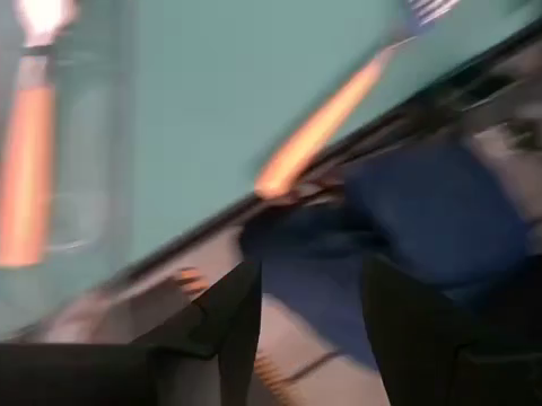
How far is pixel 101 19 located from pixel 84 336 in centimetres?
22.7

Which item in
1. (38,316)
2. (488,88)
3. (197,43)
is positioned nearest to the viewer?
(197,43)

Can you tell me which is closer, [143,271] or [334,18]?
[334,18]

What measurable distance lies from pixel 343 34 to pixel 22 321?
30.4cm

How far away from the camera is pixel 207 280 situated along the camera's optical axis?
30.9 cm

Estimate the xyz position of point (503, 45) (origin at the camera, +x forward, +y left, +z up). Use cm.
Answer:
(28.1, -18.1, 12.3)

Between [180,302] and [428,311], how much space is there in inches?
10.82

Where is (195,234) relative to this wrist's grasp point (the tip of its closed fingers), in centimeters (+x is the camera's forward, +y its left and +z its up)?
(17.1, 6.9, -0.4)

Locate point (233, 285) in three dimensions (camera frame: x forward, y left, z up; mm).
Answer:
(82, 8, -19)

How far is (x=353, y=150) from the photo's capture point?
0.285 meters

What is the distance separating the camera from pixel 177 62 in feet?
0.696

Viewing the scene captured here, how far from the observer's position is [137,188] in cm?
24.5

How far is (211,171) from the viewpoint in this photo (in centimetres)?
25.7

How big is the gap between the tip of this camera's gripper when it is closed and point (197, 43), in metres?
0.160

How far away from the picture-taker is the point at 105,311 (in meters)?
0.289

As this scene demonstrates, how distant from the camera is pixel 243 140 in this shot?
9.91 inches

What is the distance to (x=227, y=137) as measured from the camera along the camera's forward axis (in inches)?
9.73

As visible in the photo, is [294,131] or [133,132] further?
[294,131]

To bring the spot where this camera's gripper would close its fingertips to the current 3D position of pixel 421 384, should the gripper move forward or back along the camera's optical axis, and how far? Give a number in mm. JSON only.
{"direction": "back", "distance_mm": 41}

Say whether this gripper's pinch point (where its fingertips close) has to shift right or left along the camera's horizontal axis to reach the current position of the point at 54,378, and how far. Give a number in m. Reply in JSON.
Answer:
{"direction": "left", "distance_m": 0.033}

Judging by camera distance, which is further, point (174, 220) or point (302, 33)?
point (174, 220)

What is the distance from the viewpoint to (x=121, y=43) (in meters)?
0.198

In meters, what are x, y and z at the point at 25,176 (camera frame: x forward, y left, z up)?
(0.209, 0.140, 0.015)

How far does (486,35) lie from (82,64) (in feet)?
0.912

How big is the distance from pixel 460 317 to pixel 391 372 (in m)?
0.024

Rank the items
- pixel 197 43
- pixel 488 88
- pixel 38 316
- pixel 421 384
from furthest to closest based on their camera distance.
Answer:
pixel 38 316 → pixel 488 88 → pixel 197 43 → pixel 421 384

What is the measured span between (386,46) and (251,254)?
18.6 centimetres
